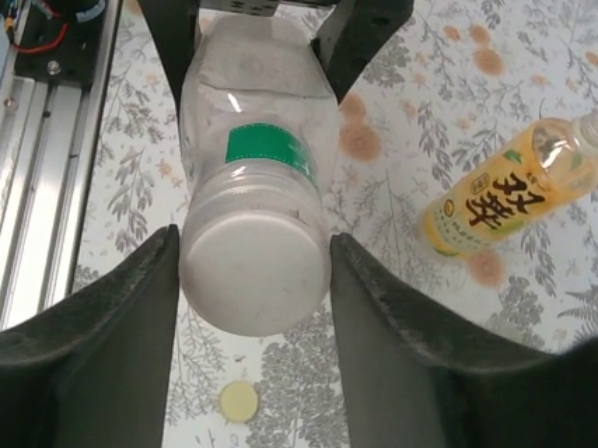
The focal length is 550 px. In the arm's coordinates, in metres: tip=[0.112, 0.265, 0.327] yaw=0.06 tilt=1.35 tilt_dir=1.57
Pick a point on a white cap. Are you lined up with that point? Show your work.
White cap: pixel (256, 266)
Spot straight below the gripper: (255, 243)
Offset right in the picture ≈ -0.002 m
Offset up in the picture ≈ -0.009 m
Picture right, in the arm's axes = (cos(yaw), sin(yaw)) = (cos(0.06), sin(0.06)) = (0.998, 0.060)
Picture up, in the arm's axes = (-sin(yaw), cos(yaw)) = (-0.060, 0.998)
Move = offset right · picture right + offset up · picture up = -0.002 · (0.998, 0.060) + (-0.009) · (-0.060, 0.998) = (-0.001, -0.009) m
Goal = tip + move = (0.112, 0.265) + (-0.001, -0.009) = (0.111, 0.256) m
Distance to move = √((-0.001)² + (-0.009)²) = 0.009 m
Lined up (within 0.02 m)? 0.009 < 0.02, so yes
